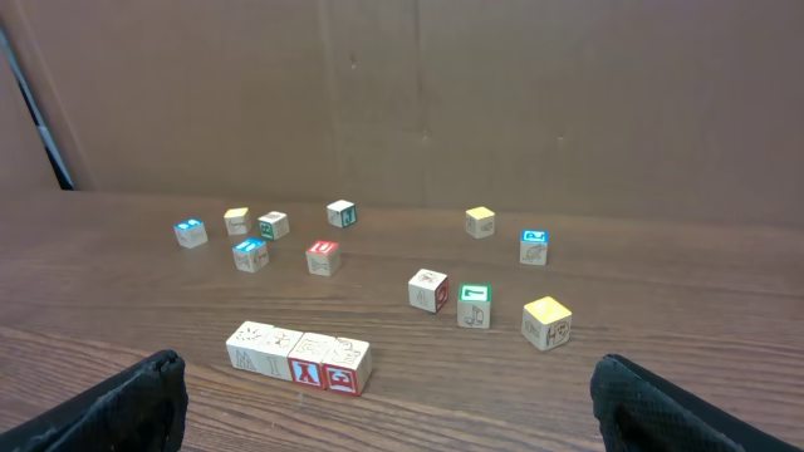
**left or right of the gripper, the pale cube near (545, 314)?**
right

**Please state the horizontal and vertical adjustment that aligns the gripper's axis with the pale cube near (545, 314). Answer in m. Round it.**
right: 0.12 m, then down: 0.14 m

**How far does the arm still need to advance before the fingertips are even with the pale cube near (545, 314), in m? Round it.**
about 0.21 m

